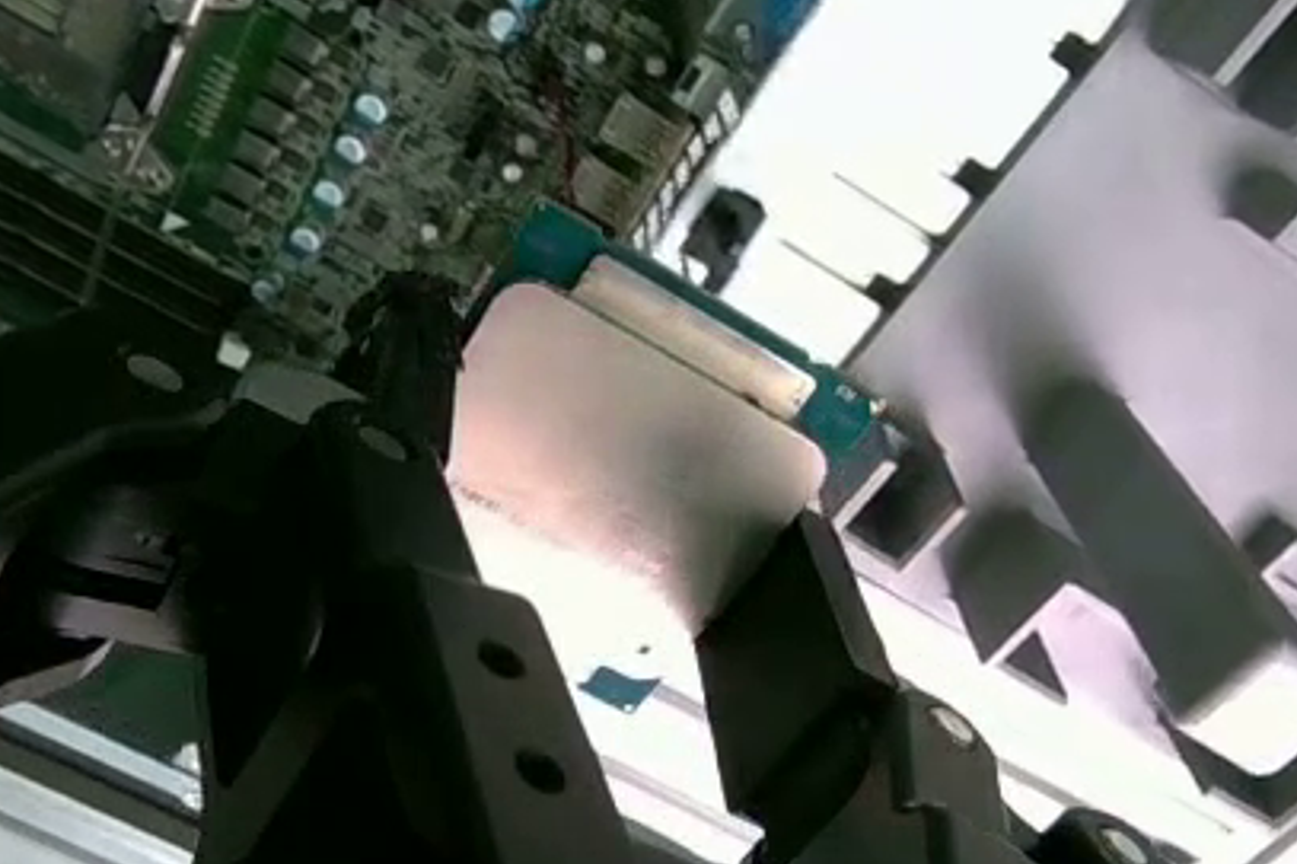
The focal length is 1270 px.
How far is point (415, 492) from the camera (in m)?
0.108
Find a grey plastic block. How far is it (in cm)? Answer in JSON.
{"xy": [1247, 680], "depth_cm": 26.2}
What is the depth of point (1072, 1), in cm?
33.0
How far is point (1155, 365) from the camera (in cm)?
37.4
